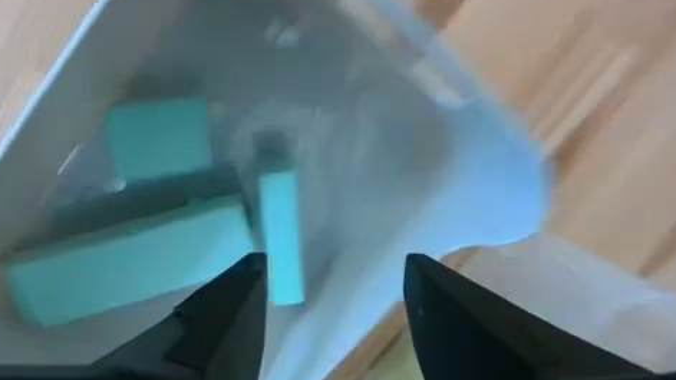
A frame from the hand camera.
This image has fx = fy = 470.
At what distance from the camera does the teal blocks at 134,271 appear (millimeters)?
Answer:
approx. 191 millimeters
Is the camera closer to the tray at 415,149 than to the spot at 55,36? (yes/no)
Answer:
no
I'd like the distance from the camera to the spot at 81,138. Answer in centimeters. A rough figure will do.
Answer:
approx. 19 centimeters
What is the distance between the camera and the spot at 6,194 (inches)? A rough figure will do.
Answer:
approx. 7 inches
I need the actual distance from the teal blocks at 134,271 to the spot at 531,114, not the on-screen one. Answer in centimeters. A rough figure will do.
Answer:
approx. 20 centimeters
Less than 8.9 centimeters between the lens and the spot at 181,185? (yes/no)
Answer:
no
